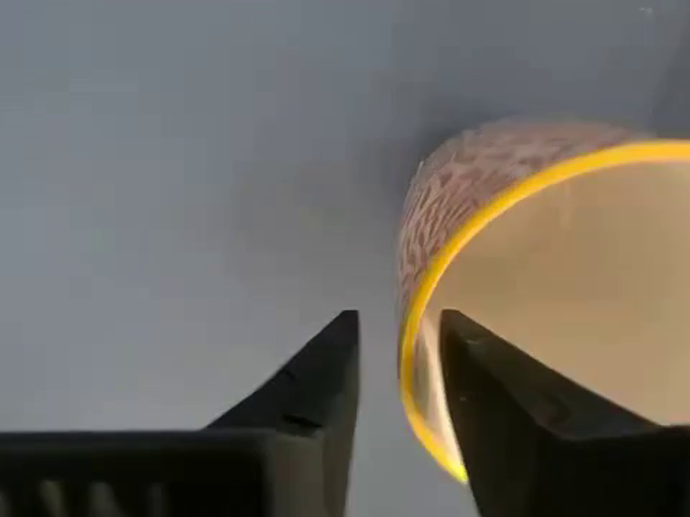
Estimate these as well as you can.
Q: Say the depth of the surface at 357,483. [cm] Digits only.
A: 25.6
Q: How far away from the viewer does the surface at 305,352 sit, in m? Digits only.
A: 0.083
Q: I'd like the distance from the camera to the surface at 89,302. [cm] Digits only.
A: 22.3
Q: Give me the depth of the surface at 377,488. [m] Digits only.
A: 0.257
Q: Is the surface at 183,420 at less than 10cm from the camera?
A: no
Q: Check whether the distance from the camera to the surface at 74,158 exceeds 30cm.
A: no
